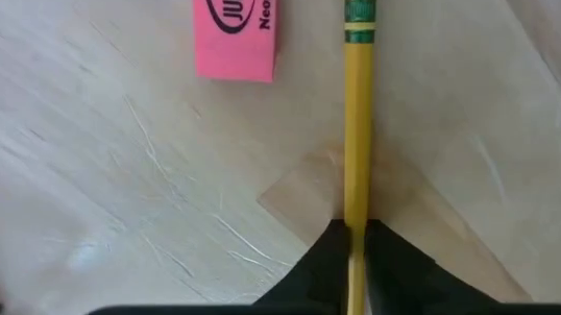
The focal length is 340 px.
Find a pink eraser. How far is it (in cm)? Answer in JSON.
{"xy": [239, 32], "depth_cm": 6.0}
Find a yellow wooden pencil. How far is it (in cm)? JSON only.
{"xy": [358, 110], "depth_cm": 7.0}
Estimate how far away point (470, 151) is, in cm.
7.6
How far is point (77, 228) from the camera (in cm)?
7.9
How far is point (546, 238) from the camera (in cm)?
8.8
